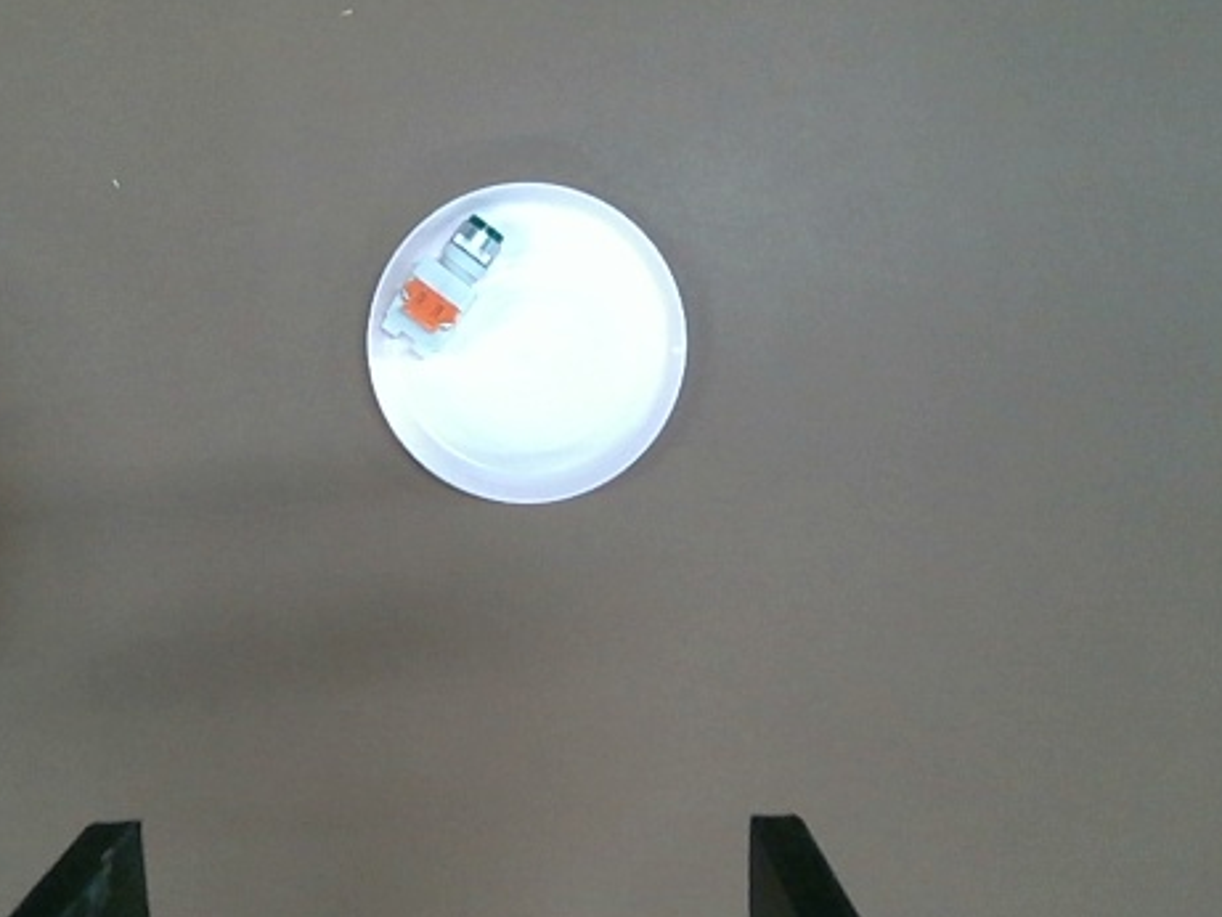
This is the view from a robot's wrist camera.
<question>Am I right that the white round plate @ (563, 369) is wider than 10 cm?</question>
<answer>Yep.</answer>
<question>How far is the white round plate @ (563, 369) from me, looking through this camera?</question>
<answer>About 60.6 cm.</answer>
